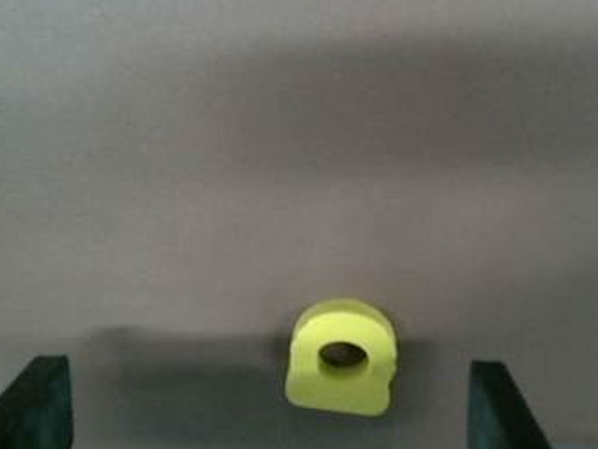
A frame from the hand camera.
(1) is the yellow round-bodied letter at (340, 357) left of the jaws
Solution: no
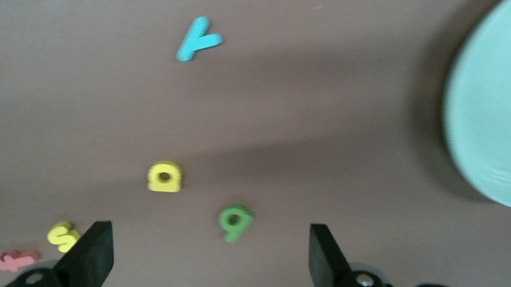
(2) is the yellow round letter at (164, 177) left of the jaws
Solution: yes
